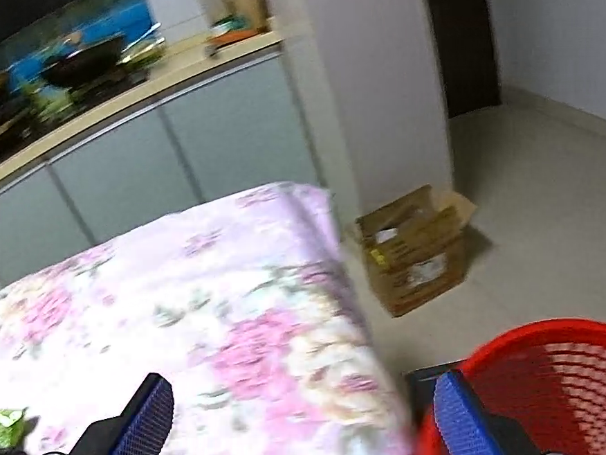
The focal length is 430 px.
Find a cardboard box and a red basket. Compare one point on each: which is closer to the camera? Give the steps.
Cardboard box: at (413, 246), depth ≈ 108.8 cm
Red basket: at (593, 393), depth ≈ 27.8 cm
Compare the depths: 27.8 < 108.8
Closer to the camera: red basket
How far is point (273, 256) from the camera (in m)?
0.404
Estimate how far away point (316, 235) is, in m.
0.447
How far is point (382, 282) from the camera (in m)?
1.152
